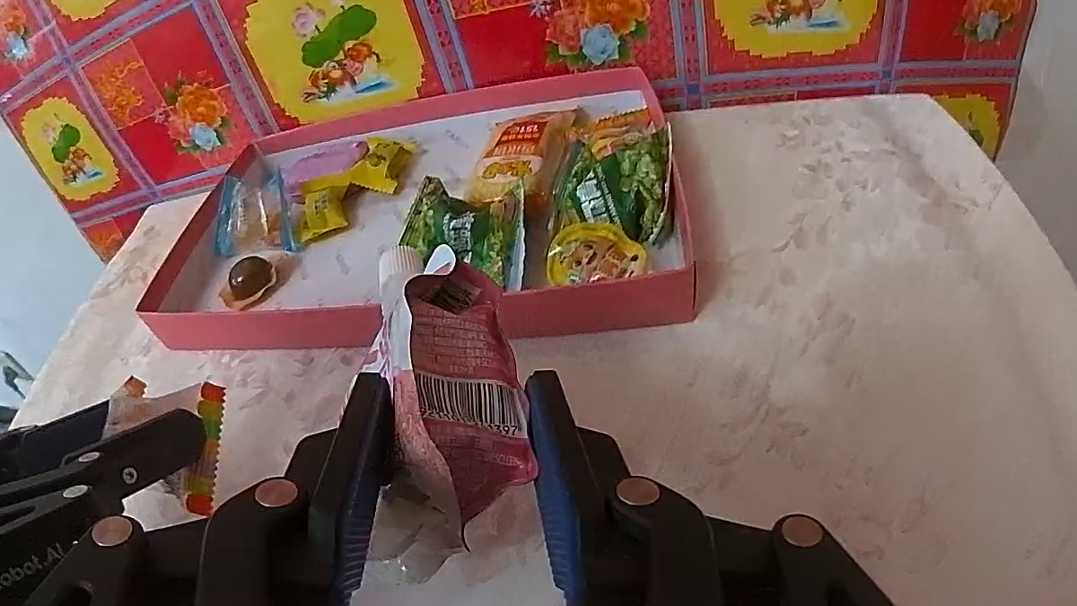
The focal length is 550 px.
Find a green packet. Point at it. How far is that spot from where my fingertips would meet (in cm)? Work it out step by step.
Where the fingertips would meet: at (465, 396), depth ≈ 12.9 cm
Green packet: at (486, 236), depth ≈ 23.7 cm
Ahead = object depth - fingertip depth = 23.7 - 12.9 = 10.8 cm
Right of the fingertips ≈ 1.0 cm
Down from the fingertips ≈ -4.0 cm
Straight-line distance = sqrt(ahead^2 + right^2 + down^2) = sqrt(10.8^2 + 1.0^2 + (-4.0)^2) = 11.6 cm
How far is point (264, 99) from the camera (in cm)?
36.3
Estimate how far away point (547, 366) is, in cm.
21.2
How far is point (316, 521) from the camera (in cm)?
7.1
